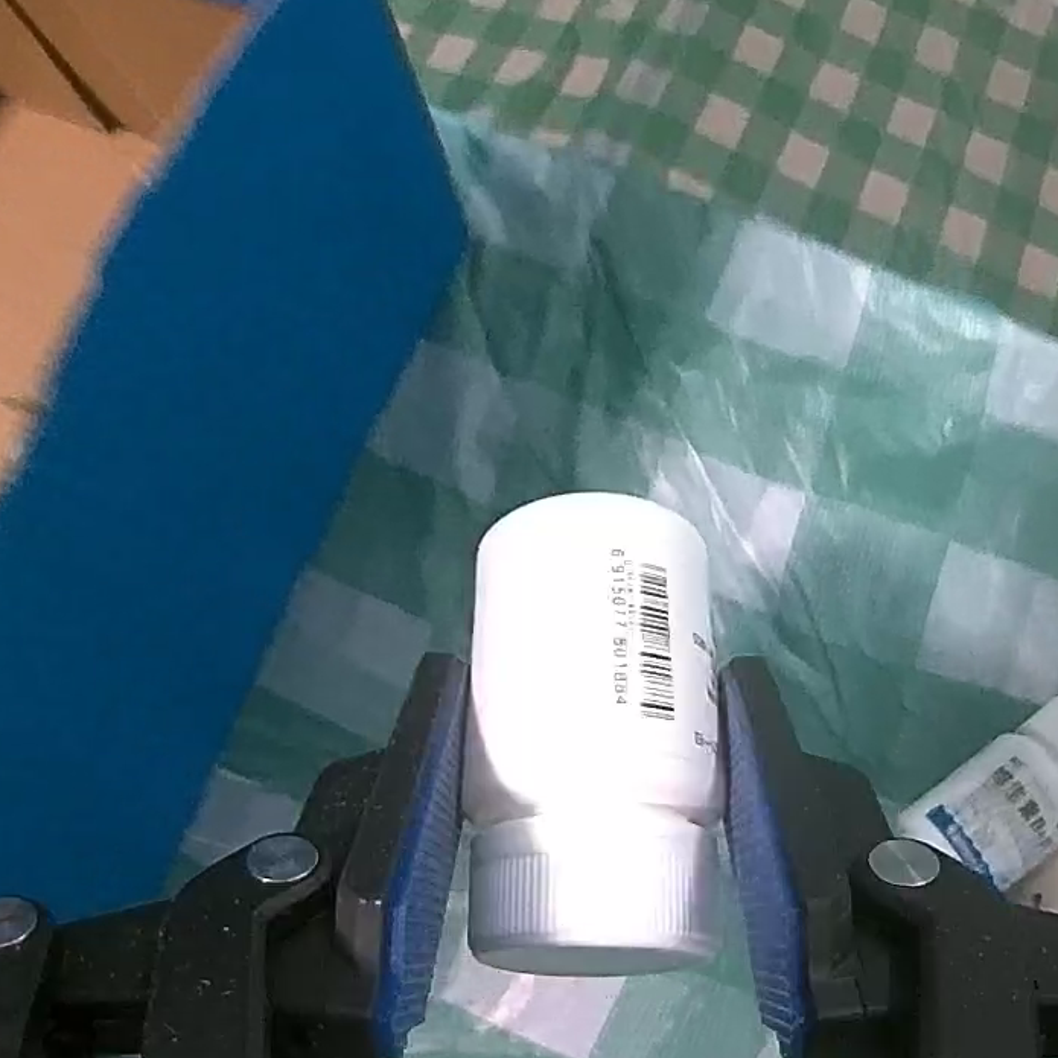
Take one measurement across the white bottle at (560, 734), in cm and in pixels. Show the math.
Actual size ≈ 2.8 cm
Edge pixels: (466, 734), (717, 734)
Size in pixels = 717 - 466 = 251 px
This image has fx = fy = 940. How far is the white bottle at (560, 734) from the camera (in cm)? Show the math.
Depth = focal length * actual size / size in pixels = 940 * 2.8 / 251 = 10.5 cm
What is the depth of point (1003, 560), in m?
0.196
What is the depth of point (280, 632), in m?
0.203
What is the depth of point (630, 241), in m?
0.222
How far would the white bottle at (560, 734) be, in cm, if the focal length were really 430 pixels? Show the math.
Depth = focal length * actual size / size in pixels = 430 * 2.8 / 251 = 4.8 cm
